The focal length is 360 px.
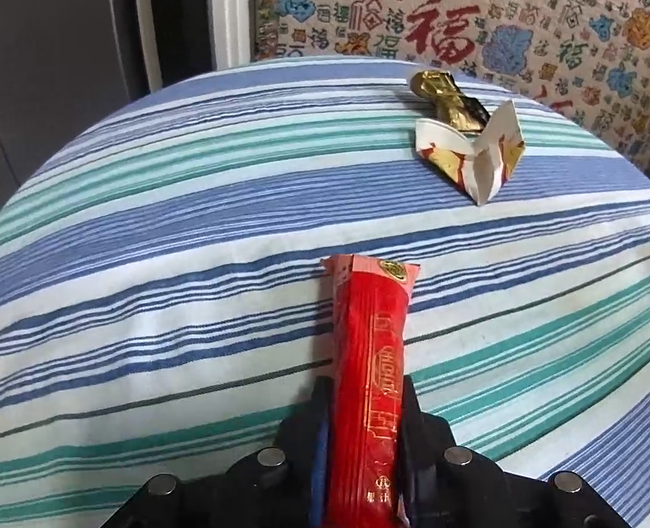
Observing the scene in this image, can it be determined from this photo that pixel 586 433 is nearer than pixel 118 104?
Yes

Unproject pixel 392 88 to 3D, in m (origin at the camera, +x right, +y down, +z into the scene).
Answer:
(0.058, -0.160, 0.299)

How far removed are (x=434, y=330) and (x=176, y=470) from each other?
110 mm

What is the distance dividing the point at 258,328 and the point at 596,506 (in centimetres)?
12.5

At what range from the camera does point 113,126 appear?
0.25 metres

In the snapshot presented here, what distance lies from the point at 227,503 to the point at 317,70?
0.35m

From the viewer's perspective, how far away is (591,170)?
9.69 inches

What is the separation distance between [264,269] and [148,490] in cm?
10.4

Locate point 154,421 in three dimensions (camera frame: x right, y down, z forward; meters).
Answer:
(-0.062, 0.054, 0.109)

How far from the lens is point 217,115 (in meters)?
0.25

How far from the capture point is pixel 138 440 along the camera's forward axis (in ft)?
0.34

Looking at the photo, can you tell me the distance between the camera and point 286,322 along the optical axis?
0.14m

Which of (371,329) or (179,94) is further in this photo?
(179,94)

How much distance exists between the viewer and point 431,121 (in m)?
0.24

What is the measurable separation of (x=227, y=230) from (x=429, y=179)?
4.70 inches

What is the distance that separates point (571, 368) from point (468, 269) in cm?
6.7

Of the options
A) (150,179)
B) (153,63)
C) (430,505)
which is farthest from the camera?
(153,63)

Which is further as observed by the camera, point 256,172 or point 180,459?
point 256,172

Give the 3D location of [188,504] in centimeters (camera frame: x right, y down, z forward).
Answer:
(-3.3, 5.4, 6.5)

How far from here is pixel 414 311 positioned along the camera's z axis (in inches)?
5.69

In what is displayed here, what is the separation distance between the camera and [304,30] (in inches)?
18.19

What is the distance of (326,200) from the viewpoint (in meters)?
0.19

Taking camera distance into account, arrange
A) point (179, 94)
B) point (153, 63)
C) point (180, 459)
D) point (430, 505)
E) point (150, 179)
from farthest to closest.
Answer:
1. point (153, 63)
2. point (179, 94)
3. point (150, 179)
4. point (180, 459)
5. point (430, 505)
